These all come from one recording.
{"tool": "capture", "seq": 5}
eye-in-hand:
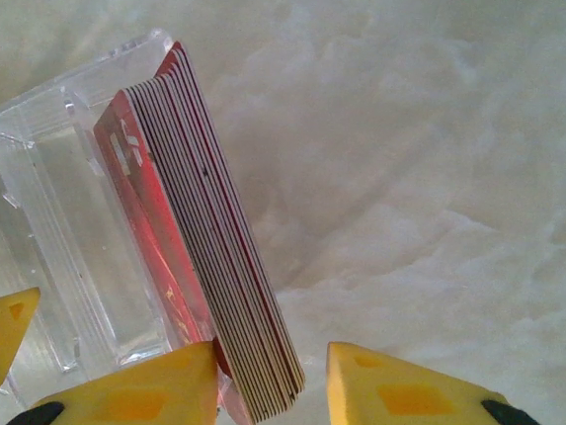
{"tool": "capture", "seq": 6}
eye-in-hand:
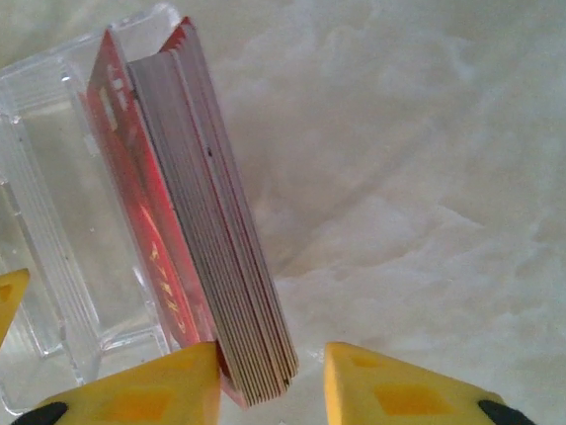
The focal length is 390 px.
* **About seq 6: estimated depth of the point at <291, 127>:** 15.8 cm
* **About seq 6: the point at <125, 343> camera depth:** 17.4 cm
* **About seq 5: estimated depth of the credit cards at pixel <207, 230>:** 8.4 cm
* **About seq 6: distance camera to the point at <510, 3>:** 15.0 cm
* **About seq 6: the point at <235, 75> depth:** 15.4 cm
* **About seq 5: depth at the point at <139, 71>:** 15.6 cm
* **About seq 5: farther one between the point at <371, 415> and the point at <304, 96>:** The point at <304, 96>
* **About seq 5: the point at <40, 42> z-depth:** 15.6 cm
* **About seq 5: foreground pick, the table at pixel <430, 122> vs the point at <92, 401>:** The point at <92, 401>
